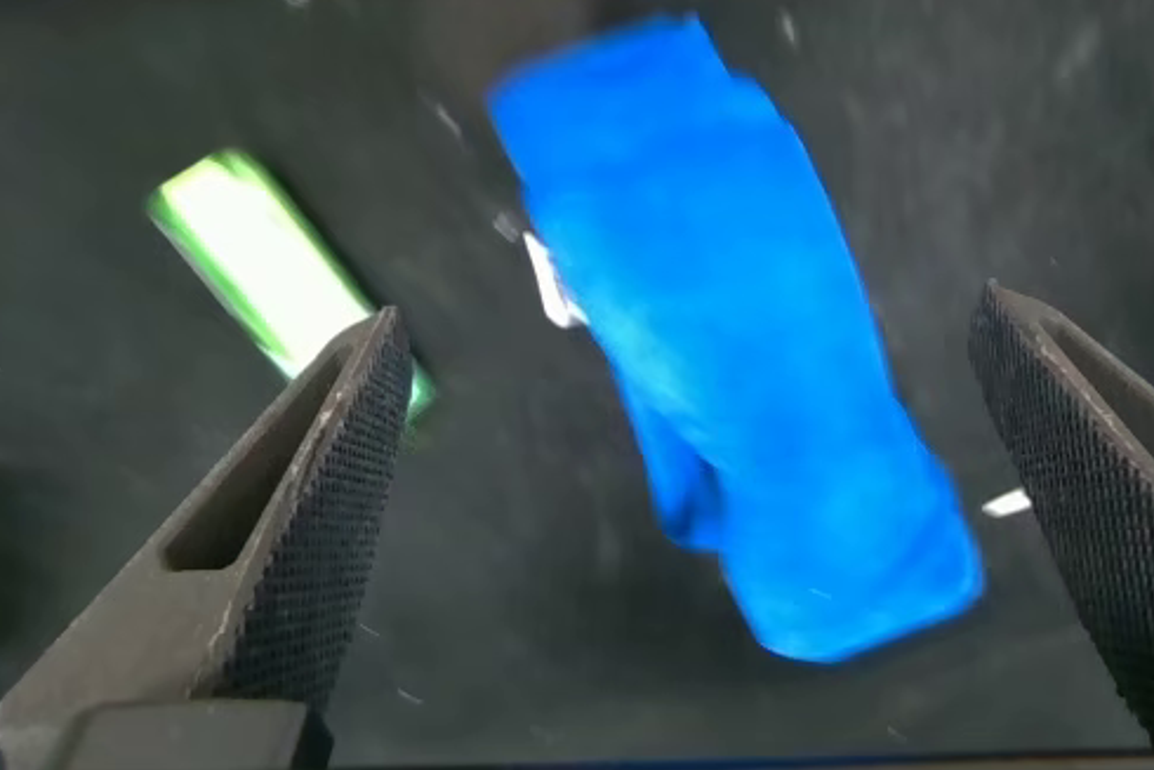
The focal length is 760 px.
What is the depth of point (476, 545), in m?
0.248
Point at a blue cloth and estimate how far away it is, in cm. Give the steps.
Location: (681, 213)
Edges: (604, 37), (868, 647)
Apparent span = √((868 - 604)² + (647 - 37)²) = 665 px
Physical span ≈ 20.1 cm
Depth = focal length × physical span / apparent span = 760 × 20.1 / 665 = 23.0 cm
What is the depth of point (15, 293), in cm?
20.3
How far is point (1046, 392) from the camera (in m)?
0.097
